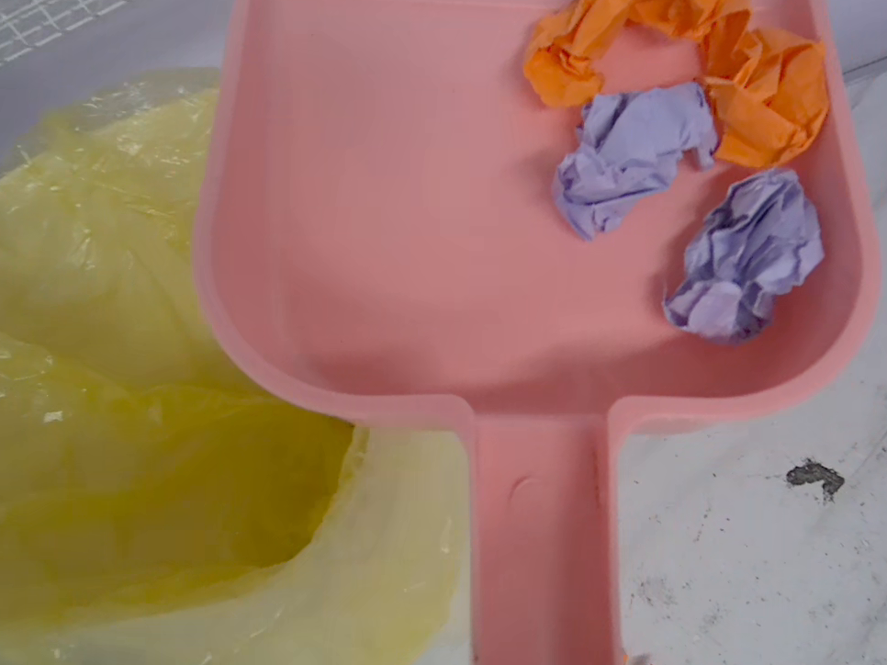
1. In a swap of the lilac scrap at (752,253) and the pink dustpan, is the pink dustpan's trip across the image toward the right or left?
right
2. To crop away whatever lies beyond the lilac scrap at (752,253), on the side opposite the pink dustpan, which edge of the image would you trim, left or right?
right
